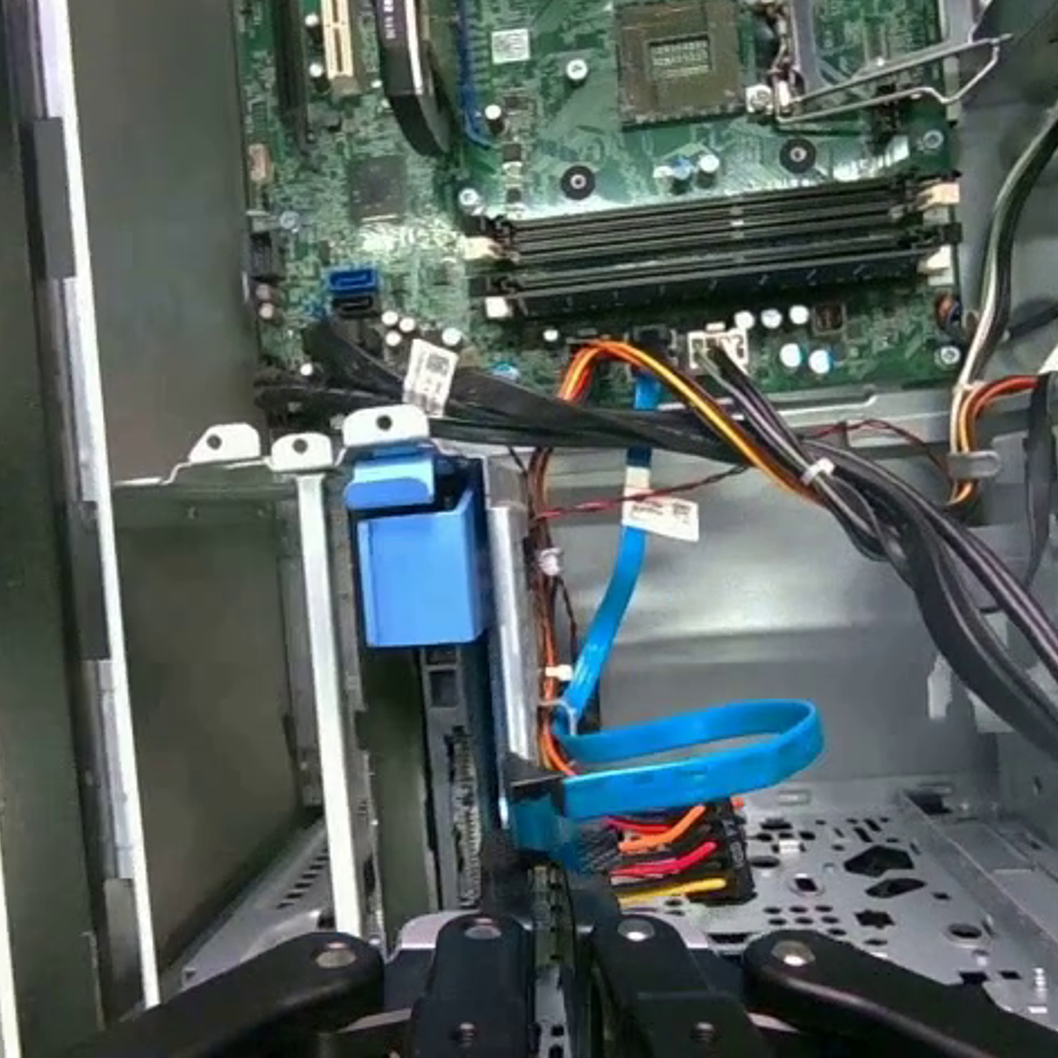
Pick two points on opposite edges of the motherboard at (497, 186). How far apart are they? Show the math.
True size ≈ 24.0 cm
Edges: (250, 186), (953, 186)
Apparent size = 953 − 250 = 703 px
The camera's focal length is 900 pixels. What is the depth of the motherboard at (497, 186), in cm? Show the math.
Depth = focal length × true size / apparent size = 900 × 24.0 / 703 = 30.7 cm
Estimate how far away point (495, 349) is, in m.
0.317
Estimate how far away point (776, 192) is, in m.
0.297
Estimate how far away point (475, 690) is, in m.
0.186
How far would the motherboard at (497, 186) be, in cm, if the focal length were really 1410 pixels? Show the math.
Depth = focal length × true size / apparent size = 1410 × 24.0 / 703 = 48.1 cm
